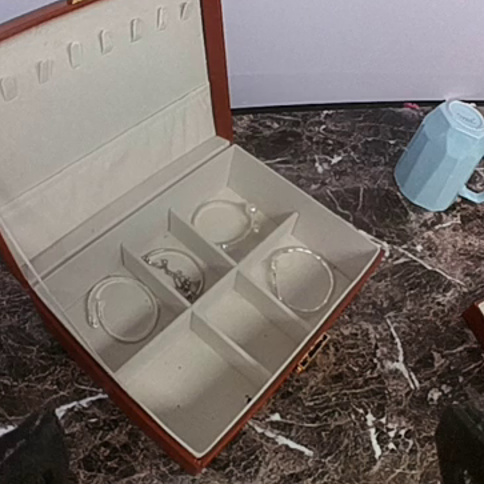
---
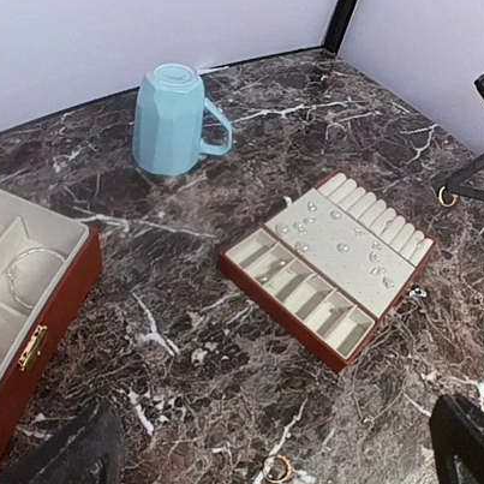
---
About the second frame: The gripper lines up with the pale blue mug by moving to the left.
